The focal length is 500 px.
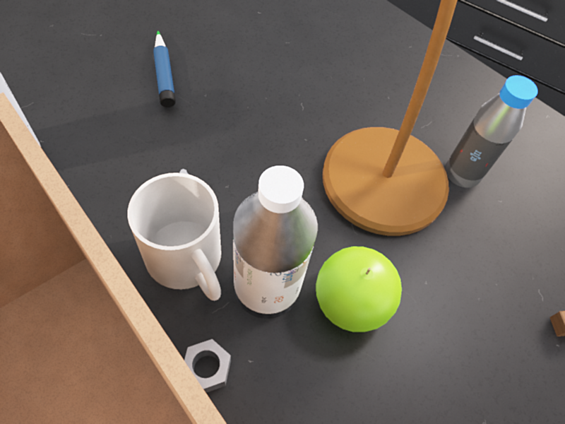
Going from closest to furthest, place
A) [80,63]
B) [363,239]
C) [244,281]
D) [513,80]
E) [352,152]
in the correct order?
1. [244,281]
2. [513,80]
3. [363,239]
4. [352,152]
5. [80,63]

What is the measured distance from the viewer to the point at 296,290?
0.444 m

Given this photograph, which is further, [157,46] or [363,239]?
[157,46]

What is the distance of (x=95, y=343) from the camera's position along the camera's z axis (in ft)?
1.479

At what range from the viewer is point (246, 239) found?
0.366m

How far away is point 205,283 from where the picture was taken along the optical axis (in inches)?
18.26

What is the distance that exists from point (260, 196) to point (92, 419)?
0.250 m

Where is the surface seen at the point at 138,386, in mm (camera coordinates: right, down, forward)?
(-127, 153, 435)

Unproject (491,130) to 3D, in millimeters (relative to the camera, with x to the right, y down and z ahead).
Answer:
(208, -81, 494)

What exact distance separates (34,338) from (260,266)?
232mm

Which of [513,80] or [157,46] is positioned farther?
[157,46]

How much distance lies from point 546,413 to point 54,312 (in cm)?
46.3

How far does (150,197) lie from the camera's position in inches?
17.98

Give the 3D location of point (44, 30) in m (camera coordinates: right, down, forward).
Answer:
(-0.312, -0.238, 0.649)

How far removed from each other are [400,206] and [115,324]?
1.020 feet

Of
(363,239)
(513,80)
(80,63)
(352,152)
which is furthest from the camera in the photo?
(80,63)

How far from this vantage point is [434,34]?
395mm

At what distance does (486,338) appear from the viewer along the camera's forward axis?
1.593ft

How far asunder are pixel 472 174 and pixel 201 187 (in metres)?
0.303

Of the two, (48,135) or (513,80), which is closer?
(513,80)

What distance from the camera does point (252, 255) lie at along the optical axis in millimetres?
367

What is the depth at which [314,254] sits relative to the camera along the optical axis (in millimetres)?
517

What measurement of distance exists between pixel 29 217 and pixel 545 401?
0.481 m
